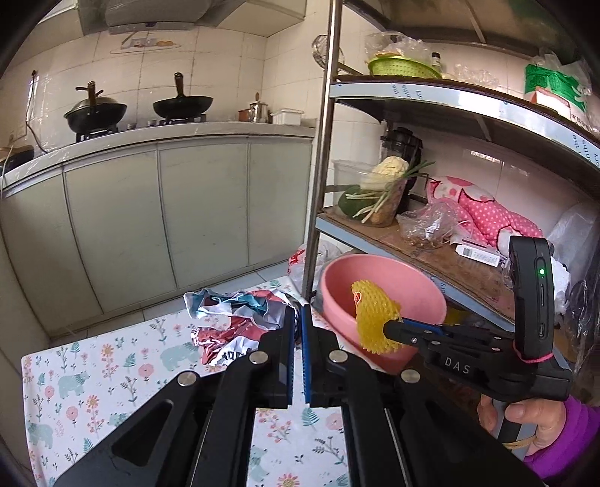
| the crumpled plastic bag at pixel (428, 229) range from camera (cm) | 46.8 |
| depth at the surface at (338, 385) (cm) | 7.0 |
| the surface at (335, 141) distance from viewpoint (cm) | 102.5 |
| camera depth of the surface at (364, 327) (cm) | 23.6 |
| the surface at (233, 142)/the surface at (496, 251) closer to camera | surface at (496, 251) |
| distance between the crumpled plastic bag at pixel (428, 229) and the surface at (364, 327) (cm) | 35.0 |
